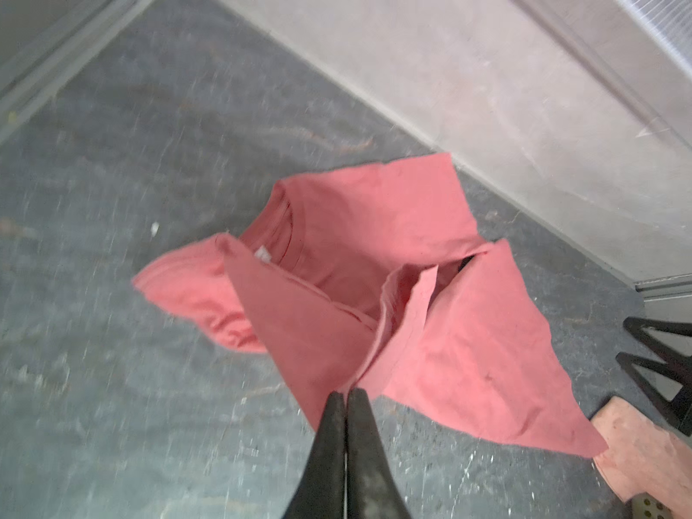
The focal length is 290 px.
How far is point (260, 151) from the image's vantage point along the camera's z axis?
382mm

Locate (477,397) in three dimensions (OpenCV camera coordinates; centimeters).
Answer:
(18.6, 18.1, 41.7)

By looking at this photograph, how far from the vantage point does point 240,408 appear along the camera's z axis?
0.301m

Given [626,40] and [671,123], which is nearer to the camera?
[626,40]

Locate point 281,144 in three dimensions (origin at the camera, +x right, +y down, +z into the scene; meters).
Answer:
(-0.089, -0.150, 0.397)

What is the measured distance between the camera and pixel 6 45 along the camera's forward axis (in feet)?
1.040

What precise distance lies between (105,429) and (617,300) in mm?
911

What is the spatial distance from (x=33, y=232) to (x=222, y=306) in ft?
0.585

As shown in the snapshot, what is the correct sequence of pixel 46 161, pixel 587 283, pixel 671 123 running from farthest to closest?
1. pixel 587 283
2. pixel 671 123
3. pixel 46 161

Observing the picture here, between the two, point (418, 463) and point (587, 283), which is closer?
point (418, 463)

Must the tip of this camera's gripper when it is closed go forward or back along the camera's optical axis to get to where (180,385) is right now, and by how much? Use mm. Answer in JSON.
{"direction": "forward", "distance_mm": 190}

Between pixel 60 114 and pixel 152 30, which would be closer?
pixel 60 114

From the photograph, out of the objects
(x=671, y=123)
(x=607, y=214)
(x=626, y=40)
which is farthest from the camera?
(x=607, y=214)

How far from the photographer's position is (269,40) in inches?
17.06

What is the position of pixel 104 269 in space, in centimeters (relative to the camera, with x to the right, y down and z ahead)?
(-23.4, 0.9, 28.3)

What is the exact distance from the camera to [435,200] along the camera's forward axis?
488 mm

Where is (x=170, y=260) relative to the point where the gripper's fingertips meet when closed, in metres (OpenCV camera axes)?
(-0.174, -0.046, 0.193)

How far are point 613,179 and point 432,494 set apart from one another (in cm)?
55.4

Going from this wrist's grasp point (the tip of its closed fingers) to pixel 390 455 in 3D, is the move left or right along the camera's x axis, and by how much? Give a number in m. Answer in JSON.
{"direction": "right", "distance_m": 0.053}

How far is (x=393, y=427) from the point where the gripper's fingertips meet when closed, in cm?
30.9

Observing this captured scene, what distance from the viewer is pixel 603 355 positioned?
576mm

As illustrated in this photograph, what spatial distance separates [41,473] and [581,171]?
0.766 meters

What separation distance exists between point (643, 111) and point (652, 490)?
51.7 centimetres

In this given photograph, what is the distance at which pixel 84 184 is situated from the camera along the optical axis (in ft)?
0.960

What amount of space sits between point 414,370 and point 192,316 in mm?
275

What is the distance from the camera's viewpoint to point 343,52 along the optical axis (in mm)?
452

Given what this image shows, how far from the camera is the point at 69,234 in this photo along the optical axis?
0.278 meters
